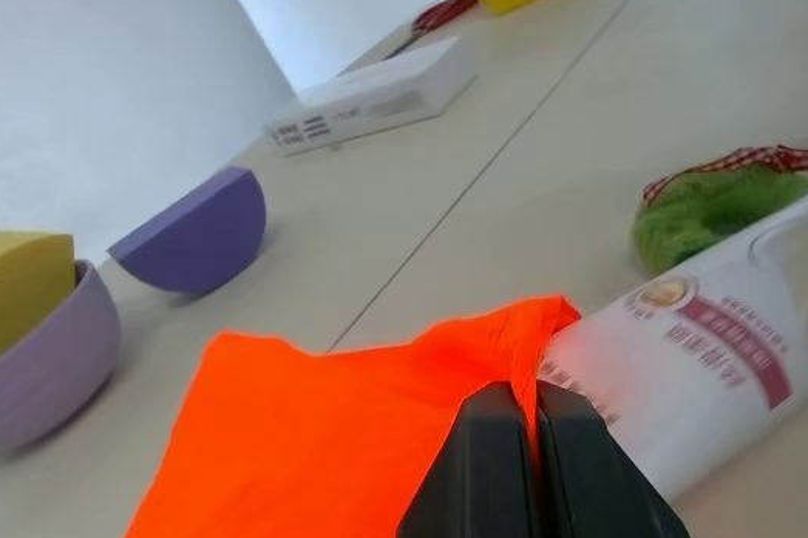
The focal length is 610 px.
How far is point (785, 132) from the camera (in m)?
0.25
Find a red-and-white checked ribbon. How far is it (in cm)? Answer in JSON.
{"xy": [776, 156], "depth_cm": 20.0}
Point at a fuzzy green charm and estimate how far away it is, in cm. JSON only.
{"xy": [703, 206], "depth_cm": 20.7}
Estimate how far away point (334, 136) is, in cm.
53.5
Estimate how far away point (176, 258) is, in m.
0.40
